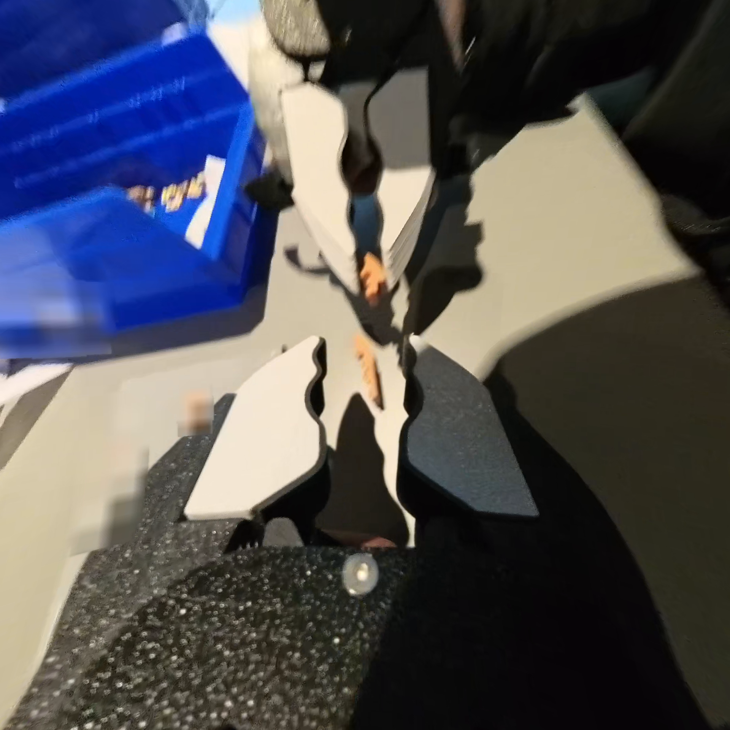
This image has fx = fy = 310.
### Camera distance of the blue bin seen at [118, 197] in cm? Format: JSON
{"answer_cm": 14.3}

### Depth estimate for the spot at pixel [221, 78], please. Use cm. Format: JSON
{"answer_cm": 26.1}

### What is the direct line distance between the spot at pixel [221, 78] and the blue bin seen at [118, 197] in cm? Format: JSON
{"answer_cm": 20.4}

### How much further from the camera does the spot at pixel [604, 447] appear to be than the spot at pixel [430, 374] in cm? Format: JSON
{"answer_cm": 3.7}

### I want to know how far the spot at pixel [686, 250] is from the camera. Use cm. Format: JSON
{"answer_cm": 17.0}

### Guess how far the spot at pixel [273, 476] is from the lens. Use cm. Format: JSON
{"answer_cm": 6.8}

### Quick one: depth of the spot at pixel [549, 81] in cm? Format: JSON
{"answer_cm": 22.9}

